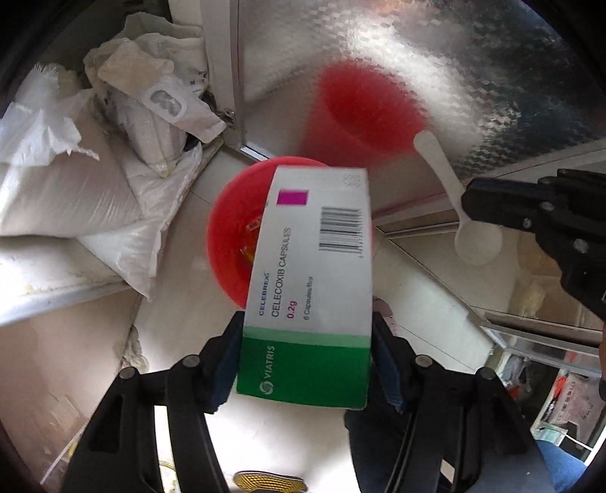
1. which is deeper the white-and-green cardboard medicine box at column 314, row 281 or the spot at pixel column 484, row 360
spot at pixel column 484, row 360
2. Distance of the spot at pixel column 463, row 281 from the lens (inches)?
18.0
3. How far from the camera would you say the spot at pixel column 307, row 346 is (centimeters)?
8.3
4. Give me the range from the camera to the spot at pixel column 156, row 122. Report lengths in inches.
9.6
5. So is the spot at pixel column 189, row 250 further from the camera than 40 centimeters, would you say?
yes
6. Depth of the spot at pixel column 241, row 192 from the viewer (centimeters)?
29.4
